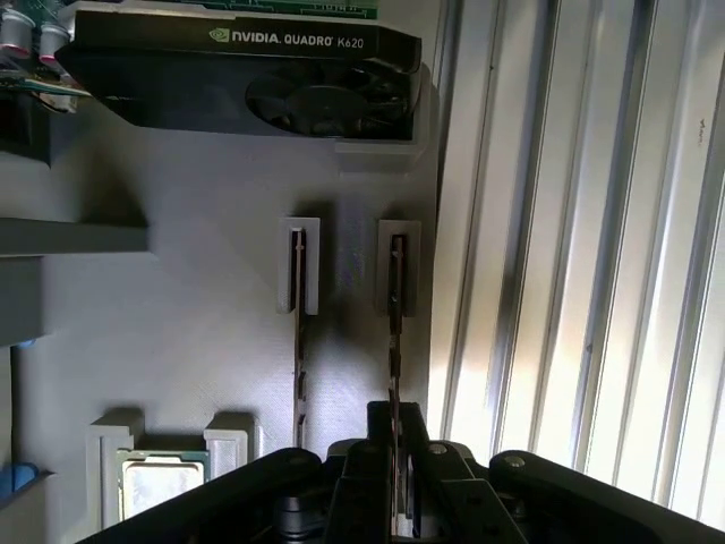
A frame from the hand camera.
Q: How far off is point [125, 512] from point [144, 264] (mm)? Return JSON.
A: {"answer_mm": 101}
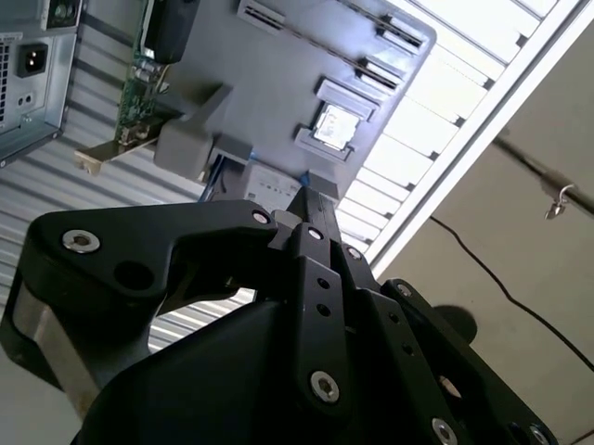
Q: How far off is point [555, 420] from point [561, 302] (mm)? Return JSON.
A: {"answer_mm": 943}
